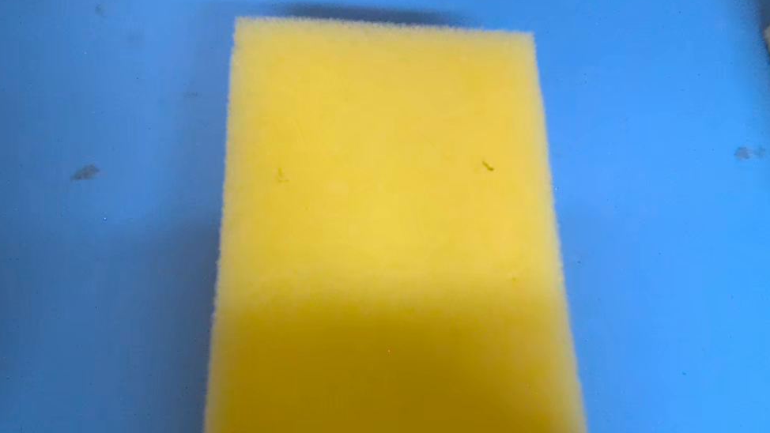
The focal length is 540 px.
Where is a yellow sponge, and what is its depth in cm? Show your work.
Location: (395, 400)
Endpoints: (218, 276), (560, 262)
Size in pixels = √((560 − 218)² + (276 − 262)²) = 342 px
Physical size ≈ 6.8 cm
Depth = focal length × physical size ÷ size in pixels = 540 × 6.8 ÷ 342 = 10.7 cm
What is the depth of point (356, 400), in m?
0.10
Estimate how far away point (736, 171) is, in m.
0.15
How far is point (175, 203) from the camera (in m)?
0.14
